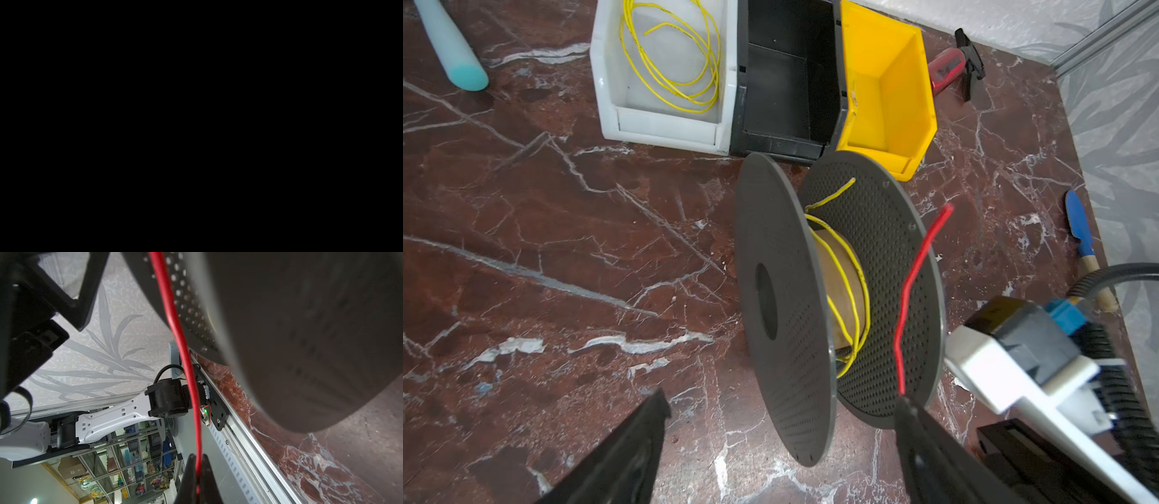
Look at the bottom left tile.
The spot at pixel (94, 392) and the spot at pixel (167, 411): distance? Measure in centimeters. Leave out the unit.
48.7
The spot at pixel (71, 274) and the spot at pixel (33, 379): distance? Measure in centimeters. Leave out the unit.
36.7
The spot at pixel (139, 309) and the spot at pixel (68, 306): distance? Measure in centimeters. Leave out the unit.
43.5
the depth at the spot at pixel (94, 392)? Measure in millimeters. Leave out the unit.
617
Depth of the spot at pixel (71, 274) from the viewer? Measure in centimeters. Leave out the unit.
39.5
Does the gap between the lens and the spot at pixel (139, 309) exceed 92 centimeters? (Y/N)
N
